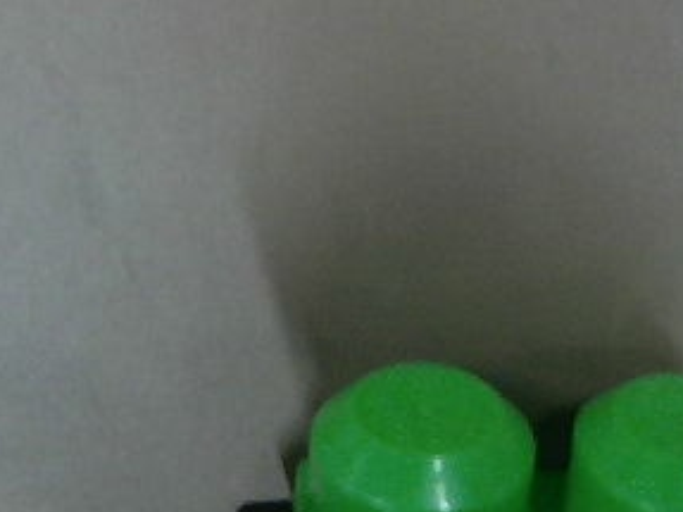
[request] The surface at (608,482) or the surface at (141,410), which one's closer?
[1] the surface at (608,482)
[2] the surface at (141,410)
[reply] 1
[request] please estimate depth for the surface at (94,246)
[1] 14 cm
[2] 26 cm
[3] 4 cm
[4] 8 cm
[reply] 1
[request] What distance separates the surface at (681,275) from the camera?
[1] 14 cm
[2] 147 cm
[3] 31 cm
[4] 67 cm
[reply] 1
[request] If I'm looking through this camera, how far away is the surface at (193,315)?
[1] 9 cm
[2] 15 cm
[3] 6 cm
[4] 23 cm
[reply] 2
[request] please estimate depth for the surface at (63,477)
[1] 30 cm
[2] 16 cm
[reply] 2
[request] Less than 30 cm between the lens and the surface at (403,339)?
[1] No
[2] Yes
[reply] 2
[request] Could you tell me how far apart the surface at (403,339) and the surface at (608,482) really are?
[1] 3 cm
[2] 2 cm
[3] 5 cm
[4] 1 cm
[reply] 1
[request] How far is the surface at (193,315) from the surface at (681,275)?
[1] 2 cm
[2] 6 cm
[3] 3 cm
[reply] 2
